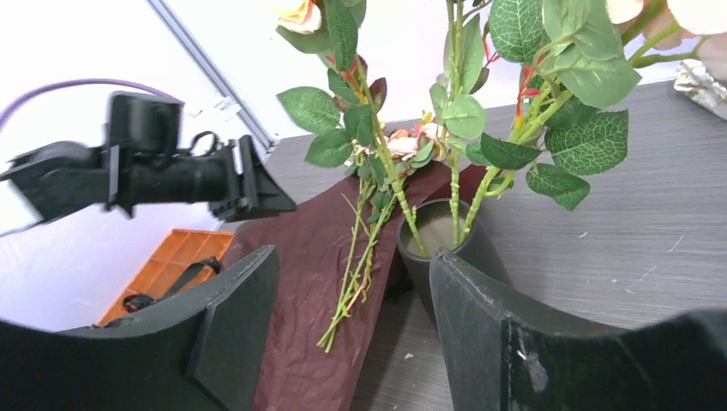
1. Estimate the straight-line distance from the gripper tips to the dark red wrapping paper at pixel (309, 377). In mm, please.
431
2. lateral delta fingertips to the vase at pixel (476, 250)
In mm, please. Positive means left.
-96
3. What is the projected distance from the fingertips to the vase at pixel (476, 250) along the approach direction? In mm, please.
81
